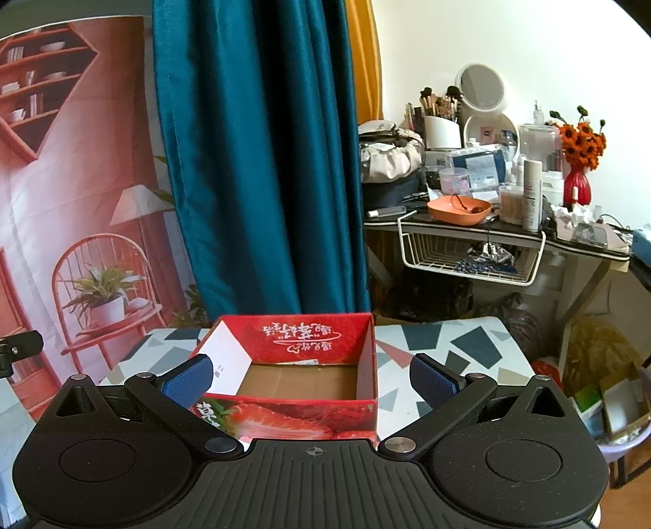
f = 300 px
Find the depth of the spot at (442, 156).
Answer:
0.851 m
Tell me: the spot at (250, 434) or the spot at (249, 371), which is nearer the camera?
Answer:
The spot at (250, 434)
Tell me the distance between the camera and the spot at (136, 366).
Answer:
0.667 m
